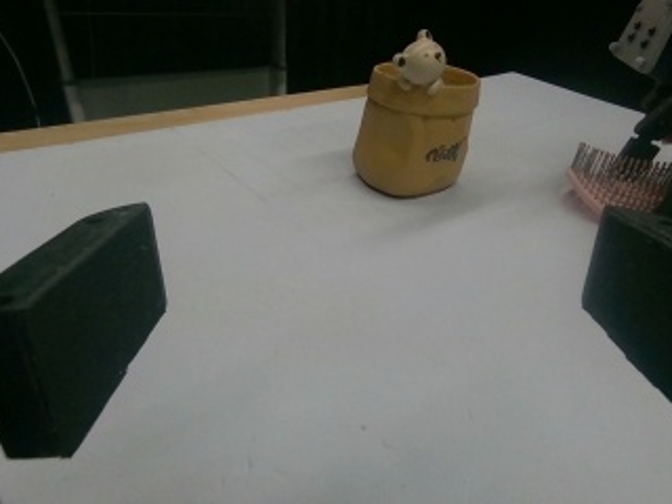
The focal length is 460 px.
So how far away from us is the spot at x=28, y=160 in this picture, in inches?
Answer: 13.0
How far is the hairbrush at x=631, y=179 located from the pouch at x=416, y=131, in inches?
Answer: 6.4
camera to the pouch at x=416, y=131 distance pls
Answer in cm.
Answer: 29.5
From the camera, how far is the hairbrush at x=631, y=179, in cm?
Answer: 31.7
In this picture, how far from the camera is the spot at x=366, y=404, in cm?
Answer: 17.8
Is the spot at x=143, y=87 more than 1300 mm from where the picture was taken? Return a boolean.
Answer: True
